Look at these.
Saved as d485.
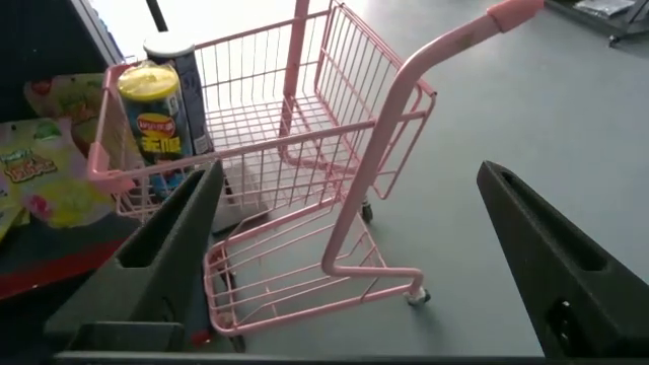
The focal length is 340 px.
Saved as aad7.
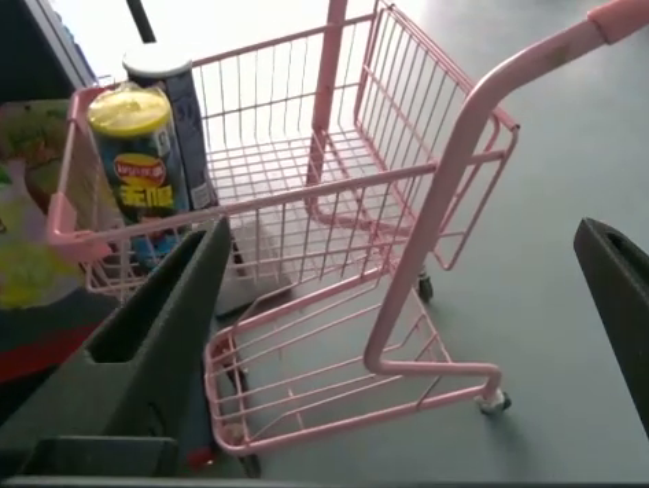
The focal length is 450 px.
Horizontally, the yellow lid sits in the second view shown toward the left.
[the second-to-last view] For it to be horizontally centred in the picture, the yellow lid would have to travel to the right.
